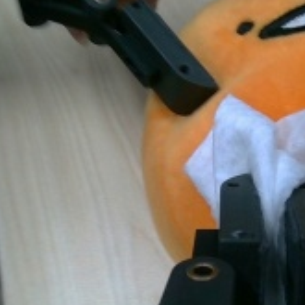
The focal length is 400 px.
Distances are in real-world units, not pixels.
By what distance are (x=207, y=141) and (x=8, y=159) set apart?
0.18 metres

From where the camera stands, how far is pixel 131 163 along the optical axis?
23.6 centimetres

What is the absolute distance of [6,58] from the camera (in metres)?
0.33

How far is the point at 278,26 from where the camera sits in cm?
13.0

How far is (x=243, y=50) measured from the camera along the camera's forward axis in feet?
0.44

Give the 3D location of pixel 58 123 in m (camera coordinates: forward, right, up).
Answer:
(0.273, -0.058, 0.018)

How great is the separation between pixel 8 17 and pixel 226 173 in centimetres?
33.0

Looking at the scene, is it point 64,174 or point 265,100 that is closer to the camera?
point 265,100

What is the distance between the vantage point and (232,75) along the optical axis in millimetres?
135

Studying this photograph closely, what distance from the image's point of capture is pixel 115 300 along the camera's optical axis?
0.19m

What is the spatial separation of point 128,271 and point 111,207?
0.127 feet

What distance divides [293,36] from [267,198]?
62 millimetres

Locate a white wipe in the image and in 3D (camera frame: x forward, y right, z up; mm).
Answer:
(296, 152), at (90, 34, 0)

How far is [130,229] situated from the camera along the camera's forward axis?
208 mm

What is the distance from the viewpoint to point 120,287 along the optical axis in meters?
0.19

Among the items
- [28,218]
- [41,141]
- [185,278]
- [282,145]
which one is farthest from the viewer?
[41,141]

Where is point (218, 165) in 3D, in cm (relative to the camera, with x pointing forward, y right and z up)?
(9.7, 1.6, -0.3)

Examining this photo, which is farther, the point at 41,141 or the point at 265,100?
the point at 41,141
